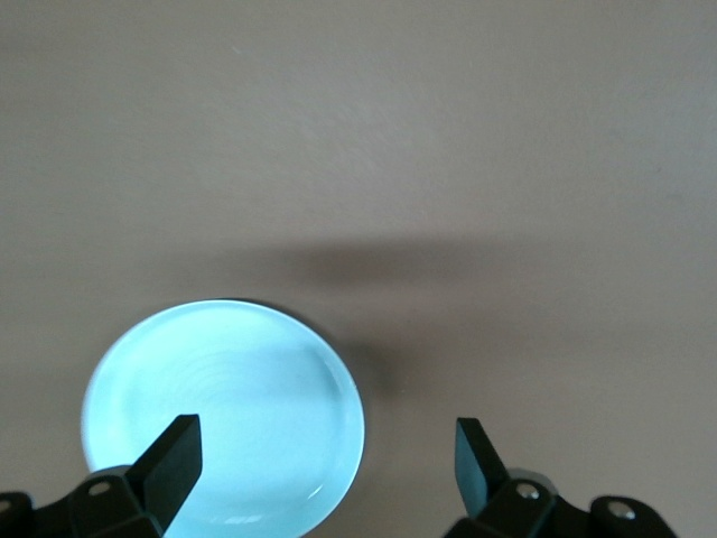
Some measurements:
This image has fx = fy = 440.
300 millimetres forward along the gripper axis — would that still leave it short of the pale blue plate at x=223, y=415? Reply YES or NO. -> NO
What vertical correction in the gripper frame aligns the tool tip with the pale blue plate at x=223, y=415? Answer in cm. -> Go 5.7 centimetres down.
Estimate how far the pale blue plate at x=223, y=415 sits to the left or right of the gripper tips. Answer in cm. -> Close to 8.5 centimetres to the left.
